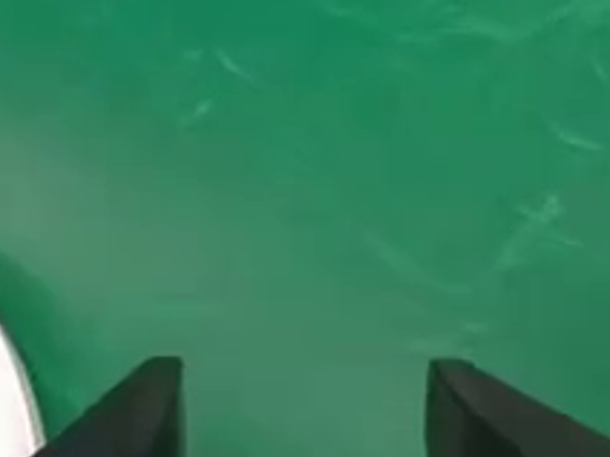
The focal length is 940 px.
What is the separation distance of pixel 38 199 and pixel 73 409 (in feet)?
0.274

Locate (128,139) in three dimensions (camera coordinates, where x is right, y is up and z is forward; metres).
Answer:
(-0.068, 0.034, 0.355)

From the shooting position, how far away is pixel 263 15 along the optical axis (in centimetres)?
34.5

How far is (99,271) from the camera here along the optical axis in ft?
1.150

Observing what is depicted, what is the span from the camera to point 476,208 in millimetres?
308

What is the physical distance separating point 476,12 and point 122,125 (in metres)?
0.137

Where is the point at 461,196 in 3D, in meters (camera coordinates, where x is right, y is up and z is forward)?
(0.050, 0.010, 0.310)

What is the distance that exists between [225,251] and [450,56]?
0.102 m

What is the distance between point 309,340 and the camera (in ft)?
1.044

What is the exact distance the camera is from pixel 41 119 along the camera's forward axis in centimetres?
37.1

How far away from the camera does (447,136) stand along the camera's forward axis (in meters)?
0.315

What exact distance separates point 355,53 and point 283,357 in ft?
0.355

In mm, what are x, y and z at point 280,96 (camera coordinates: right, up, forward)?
(-9, 47, 337)

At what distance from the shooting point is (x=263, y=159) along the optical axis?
0.335 meters

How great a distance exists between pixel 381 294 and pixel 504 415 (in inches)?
8.72

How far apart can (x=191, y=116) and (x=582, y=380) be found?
164 millimetres

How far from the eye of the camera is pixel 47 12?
0.379 metres

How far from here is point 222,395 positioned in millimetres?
325
